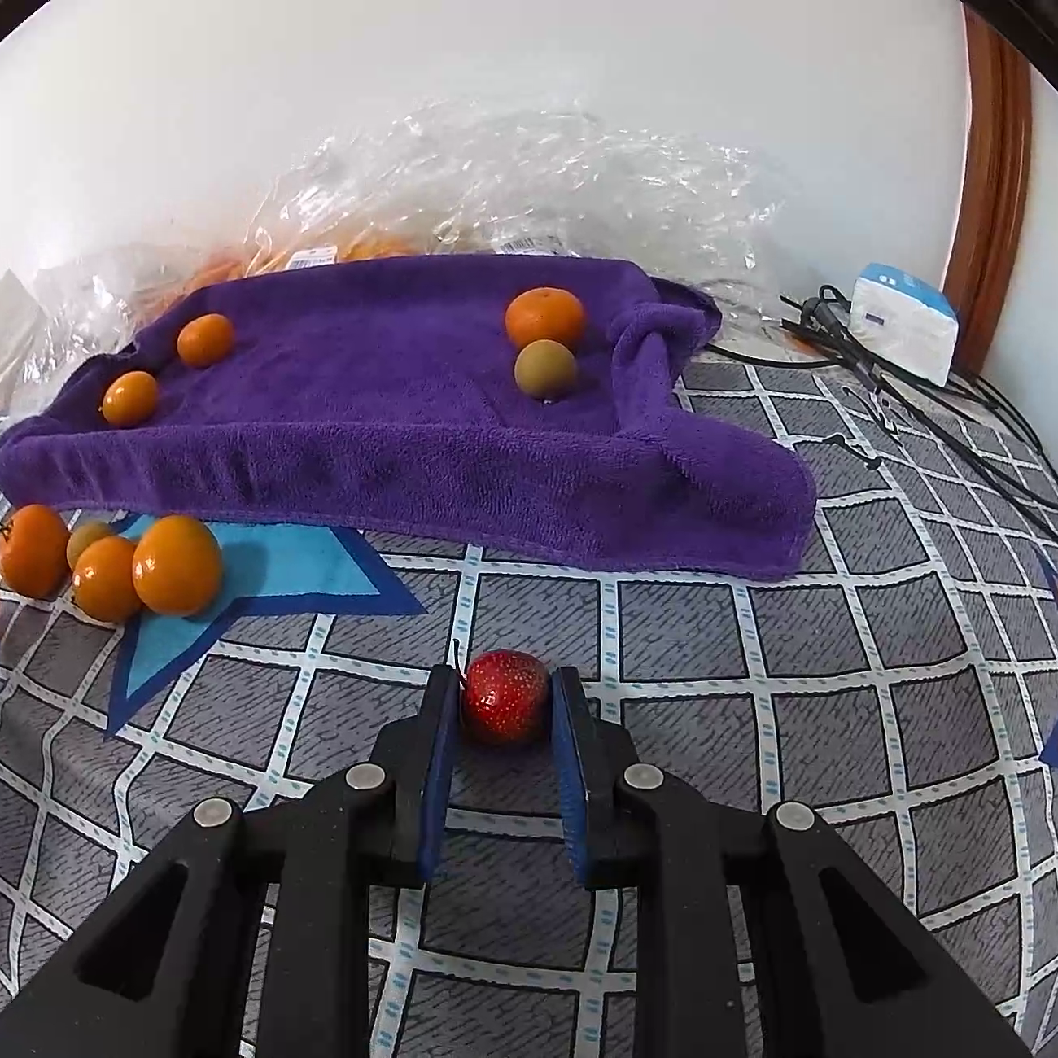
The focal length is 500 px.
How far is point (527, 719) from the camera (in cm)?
11.0
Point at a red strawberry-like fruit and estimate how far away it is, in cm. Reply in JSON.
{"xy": [504, 699], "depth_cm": 11.1}
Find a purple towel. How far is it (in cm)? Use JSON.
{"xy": [365, 398], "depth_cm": 22.2}
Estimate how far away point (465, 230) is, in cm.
31.8
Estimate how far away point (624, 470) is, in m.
0.14
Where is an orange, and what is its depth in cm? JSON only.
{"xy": [179, 560], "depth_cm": 13.6}
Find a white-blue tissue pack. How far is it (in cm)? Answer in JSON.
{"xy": [902, 317], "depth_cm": 24.5}
